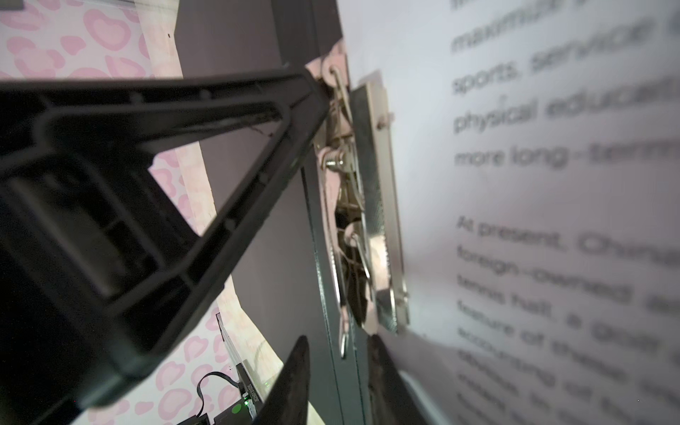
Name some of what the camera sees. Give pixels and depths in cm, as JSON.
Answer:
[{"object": "metal clip", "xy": [371, 184], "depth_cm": 7.1}]

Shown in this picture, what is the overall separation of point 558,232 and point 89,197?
103mm

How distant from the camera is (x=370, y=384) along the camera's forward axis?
8.4cm

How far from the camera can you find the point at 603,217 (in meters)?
0.035

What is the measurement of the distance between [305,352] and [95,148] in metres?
0.084

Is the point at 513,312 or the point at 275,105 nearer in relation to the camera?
the point at 513,312

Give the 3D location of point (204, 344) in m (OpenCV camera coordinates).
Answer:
(-0.368, 0.337, 0.655)

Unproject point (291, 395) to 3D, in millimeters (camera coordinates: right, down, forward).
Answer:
(-13, 46, 65)

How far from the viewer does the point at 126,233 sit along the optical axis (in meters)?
0.063

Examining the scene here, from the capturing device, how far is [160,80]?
0.067m

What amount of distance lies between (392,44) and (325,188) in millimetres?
45

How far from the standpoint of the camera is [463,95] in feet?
0.151

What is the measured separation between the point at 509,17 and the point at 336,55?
46 millimetres

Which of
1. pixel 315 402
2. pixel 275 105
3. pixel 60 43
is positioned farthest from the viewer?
pixel 60 43

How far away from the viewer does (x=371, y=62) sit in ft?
0.204

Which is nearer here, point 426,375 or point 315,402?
point 426,375

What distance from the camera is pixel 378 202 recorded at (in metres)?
0.070

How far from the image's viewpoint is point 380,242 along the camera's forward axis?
0.240 ft
